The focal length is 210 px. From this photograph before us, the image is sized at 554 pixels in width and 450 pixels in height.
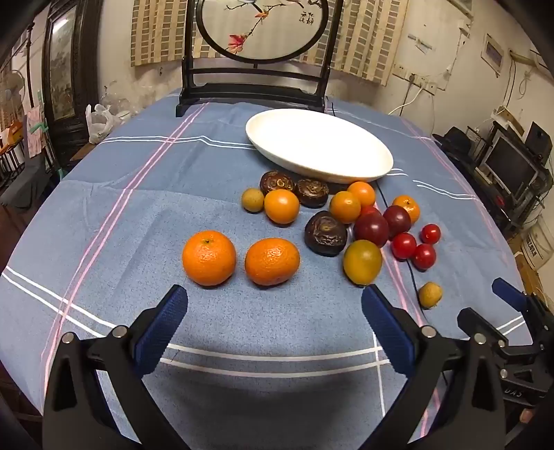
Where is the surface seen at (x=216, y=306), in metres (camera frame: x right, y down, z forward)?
(-0.046, 0.063, 0.160)

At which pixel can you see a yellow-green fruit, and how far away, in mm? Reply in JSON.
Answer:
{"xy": [363, 262], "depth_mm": 172}

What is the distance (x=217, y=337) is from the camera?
14.3 centimetres

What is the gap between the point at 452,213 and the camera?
30.0cm

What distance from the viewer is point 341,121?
402 mm

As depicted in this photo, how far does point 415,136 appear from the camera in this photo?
1.802 ft

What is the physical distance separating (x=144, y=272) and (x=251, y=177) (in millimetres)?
179

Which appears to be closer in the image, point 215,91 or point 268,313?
point 268,313

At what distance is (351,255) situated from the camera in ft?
0.589

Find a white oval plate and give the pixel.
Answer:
(346, 173)

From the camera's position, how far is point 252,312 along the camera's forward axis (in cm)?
16.1

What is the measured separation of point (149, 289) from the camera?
0.157 m

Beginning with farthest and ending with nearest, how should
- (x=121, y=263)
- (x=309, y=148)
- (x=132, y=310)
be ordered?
(x=309, y=148), (x=121, y=263), (x=132, y=310)

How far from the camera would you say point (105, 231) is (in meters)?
0.187

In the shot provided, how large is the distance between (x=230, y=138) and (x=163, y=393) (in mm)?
370

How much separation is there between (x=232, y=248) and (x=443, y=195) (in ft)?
1.406

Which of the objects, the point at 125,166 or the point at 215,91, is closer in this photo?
the point at 125,166

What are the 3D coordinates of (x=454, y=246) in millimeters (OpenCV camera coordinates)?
(271, 28, 234)

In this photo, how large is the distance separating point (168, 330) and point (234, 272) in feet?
0.343
